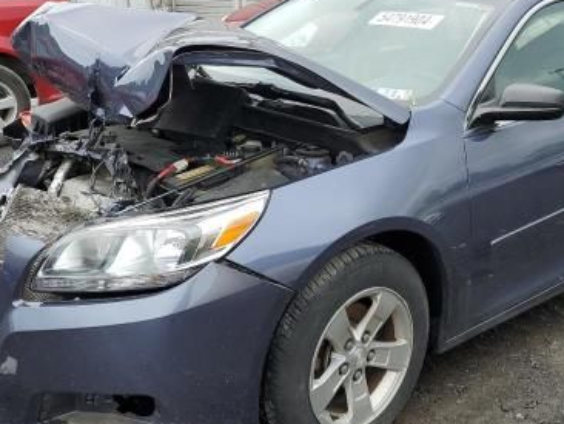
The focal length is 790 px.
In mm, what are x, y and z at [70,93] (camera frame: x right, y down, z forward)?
(-905, -510, 3435)

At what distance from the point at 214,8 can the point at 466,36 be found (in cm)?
1285

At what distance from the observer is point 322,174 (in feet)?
8.47

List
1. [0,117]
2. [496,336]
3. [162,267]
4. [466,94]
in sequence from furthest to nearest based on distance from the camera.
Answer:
[0,117] > [496,336] > [466,94] > [162,267]

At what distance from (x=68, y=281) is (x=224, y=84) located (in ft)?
3.84

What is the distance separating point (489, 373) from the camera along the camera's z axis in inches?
132

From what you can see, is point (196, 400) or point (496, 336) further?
point (496, 336)

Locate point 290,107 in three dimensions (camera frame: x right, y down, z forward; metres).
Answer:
(0.03, -0.41, 3.09)

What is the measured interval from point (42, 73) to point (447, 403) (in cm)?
227

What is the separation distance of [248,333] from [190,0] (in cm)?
1442

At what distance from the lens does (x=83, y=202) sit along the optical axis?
3.04 metres

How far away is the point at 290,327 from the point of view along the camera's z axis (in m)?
2.46

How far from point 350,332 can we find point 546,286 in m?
1.14

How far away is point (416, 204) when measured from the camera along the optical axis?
8.90ft

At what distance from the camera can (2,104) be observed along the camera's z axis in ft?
24.0

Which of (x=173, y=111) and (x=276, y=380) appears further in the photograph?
(x=173, y=111)

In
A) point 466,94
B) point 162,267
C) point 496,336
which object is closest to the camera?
point 162,267

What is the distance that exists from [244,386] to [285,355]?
0.51ft

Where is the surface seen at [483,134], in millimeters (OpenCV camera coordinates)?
(765, -293, 2958)

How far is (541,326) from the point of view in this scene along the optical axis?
3.76 meters

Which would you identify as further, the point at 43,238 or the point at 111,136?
the point at 111,136

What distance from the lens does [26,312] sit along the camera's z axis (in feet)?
7.74

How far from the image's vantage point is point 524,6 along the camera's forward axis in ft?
10.9
